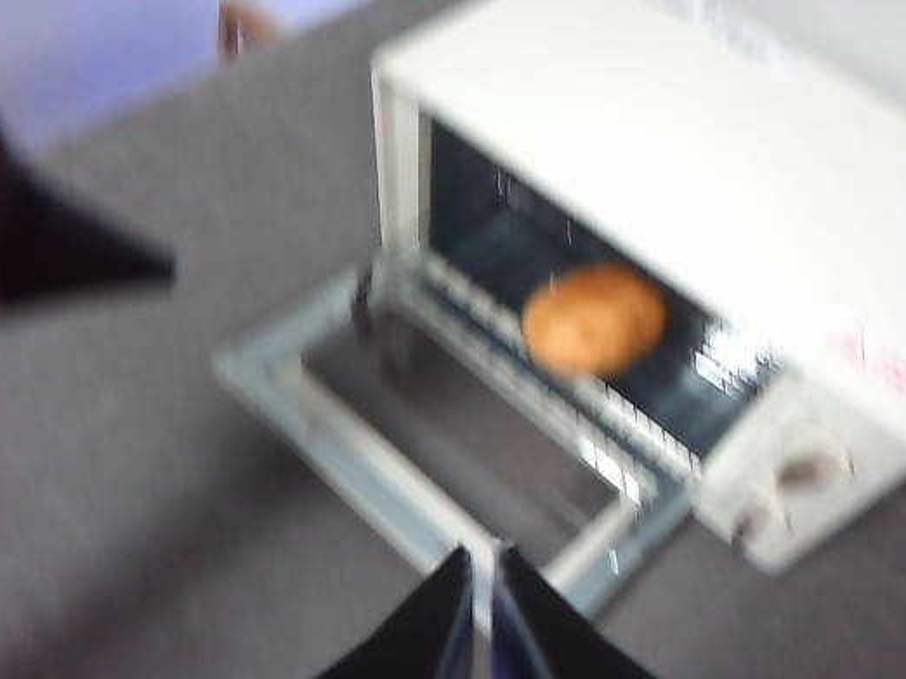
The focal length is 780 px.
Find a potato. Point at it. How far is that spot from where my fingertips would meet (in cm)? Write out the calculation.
Where the fingertips would meet: pixel (492, 563), depth ~ 13.4 cm
Potato: pixel (592, 316), depth ~ 50.2 cm
Ahead = object depth - fingertip depth = 50.2 - 13.4 = 36.8 cm
Right of the fingertips ~ 6.4 cm
Down from the fingertips ~ -8.8 cm
Straight-line distance = sqrt(ahead**2 + right**2 + down**2) = sqrt(36.8**2 + 6.4**2 + (-8.8)**2) = 38.4 cm
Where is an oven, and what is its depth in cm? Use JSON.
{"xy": [741, 207], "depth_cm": 39.1}
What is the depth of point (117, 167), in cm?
64.8
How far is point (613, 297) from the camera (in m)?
0.506
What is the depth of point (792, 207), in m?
0.395
